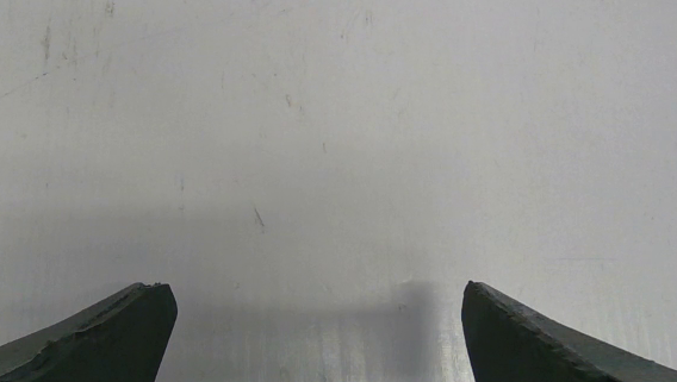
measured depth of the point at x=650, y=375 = 8.1 cm.
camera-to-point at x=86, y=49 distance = 18.7 cm.
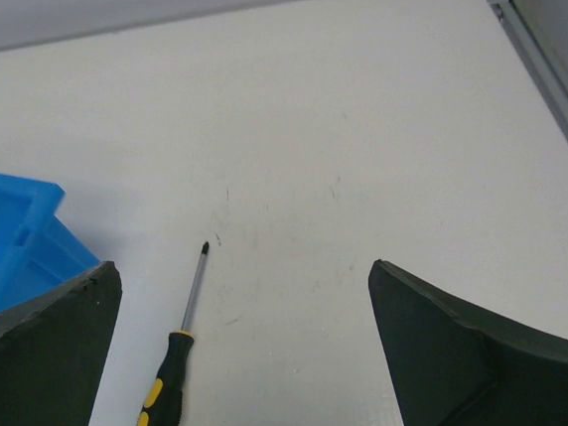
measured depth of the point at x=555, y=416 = 6.3 cm.
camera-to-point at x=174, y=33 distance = 47.2 cm.
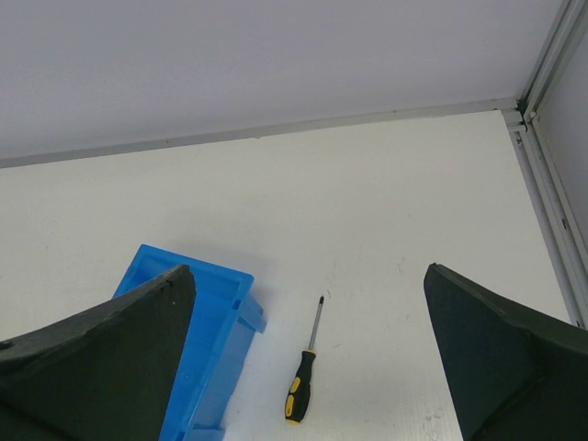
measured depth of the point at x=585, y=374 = 5.9 cm.
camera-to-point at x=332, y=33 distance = 52.5 cm.
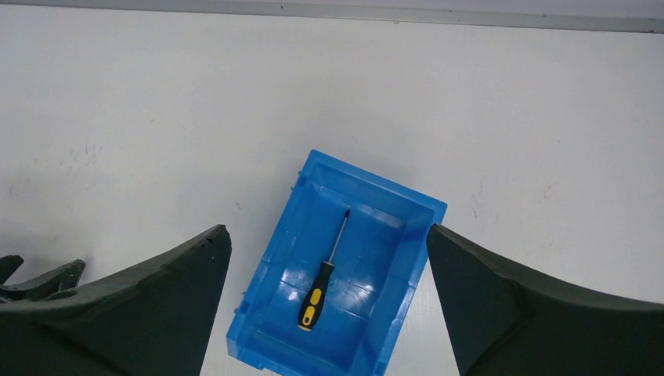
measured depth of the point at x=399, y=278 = 36.6 cm.
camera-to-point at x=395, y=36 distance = 50.1 cm.
